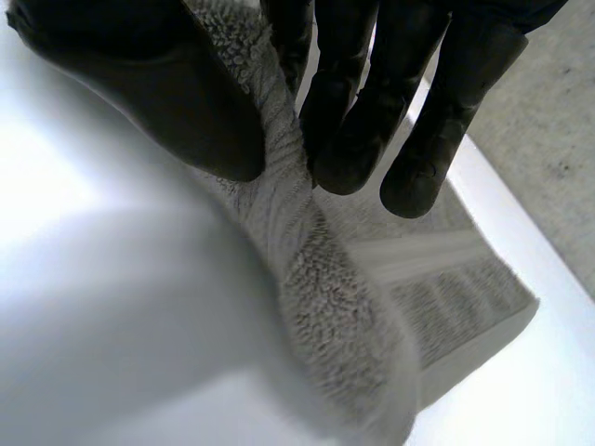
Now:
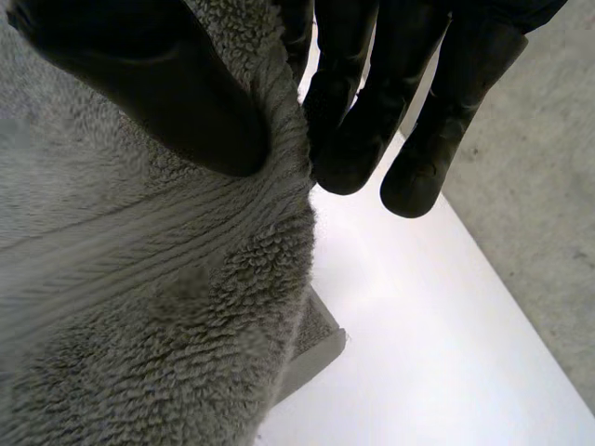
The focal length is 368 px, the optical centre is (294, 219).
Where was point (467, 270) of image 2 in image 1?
[562, 297]
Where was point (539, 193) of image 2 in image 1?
out of view
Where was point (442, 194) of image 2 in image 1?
[525, 212]
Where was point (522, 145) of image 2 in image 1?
out of view
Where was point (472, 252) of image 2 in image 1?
[563, 276]
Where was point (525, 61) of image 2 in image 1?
out of view
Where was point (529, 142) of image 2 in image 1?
out of view
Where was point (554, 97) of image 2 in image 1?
out of view
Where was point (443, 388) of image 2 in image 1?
out of view
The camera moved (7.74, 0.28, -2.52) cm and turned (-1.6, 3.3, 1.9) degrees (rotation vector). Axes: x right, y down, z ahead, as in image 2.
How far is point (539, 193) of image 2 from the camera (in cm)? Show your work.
In image 1: out of view, so can't triangulate
Estimated depth ≈ 51.6 cm
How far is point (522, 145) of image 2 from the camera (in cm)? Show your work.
In image 1: out of view, so can't triangulate
Estimated depth ≈ 52.1 cm
